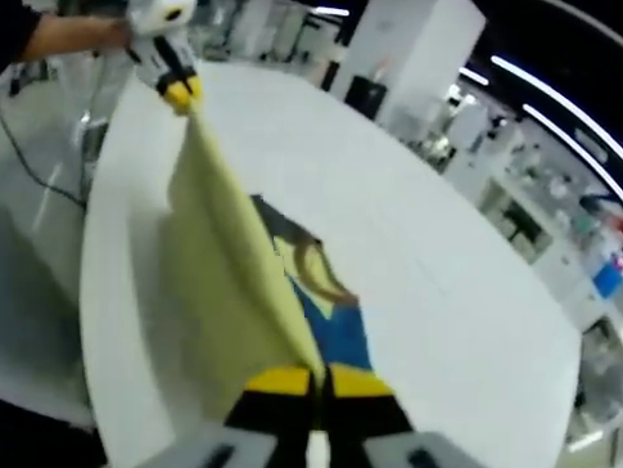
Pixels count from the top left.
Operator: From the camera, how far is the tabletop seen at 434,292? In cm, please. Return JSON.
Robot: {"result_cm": 46.9}
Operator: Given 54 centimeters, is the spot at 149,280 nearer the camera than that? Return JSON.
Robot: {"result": true}
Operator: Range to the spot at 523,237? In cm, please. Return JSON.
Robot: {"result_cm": 246.8}
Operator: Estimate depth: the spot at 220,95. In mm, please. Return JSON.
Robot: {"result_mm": 899}
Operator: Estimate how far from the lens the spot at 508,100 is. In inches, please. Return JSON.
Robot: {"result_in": 177.2}
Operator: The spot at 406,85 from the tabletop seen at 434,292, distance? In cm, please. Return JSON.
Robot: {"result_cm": 278.4}
